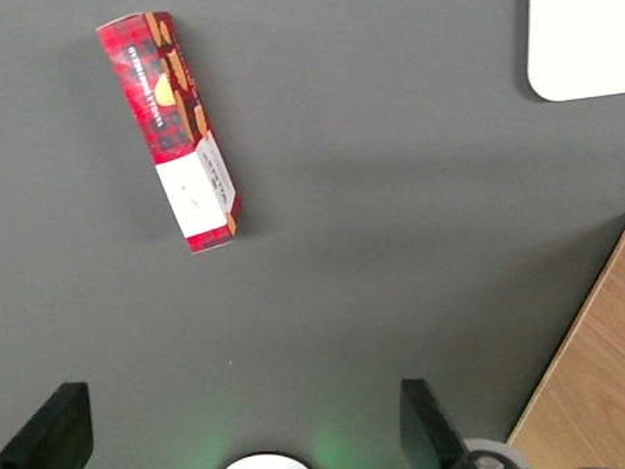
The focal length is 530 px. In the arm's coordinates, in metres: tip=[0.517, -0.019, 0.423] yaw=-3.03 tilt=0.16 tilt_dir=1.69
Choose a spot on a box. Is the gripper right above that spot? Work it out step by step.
Box: pixel (137, 41)
Spot straight below the gripper: (265, 133)
Offset right in the image ≈ -0.102 m
Offset up in the image ≈ 0.096 m
Image right, in the arm's axes = (cos(yaw), sin(yaw)) = (cos(-3.03), sin(-3.03)) = (-0.994, -0.111)
Image up, in the arm's axes = (-sin(yaw), cos(yaw)) = (0.111, -0.994)
Move = offset right × image right + offset up × image up = -0.102 × (-0.994, -0.111) + 0.096 × (0.111, -0.994) = (0.112, -0.084) m
Target = tip + move = (0.517, -0.019) + (0.112, -0.084) = (0.629, -0.103) m
Distance to move = √(0.112² + (-0.084)²) = 0.140 m
Lined up (within 0.02 m)? 0.140 ≥ 0.02, so no
